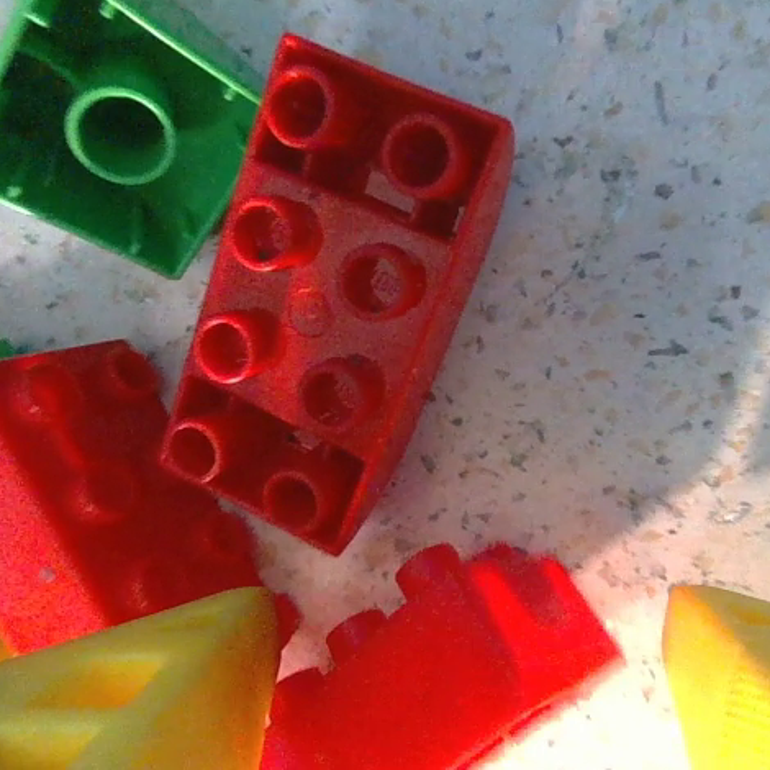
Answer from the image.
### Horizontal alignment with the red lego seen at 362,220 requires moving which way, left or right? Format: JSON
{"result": "left"}

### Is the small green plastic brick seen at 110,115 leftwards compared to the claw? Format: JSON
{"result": true}

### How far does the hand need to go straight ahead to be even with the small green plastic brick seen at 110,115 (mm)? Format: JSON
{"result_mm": 29}

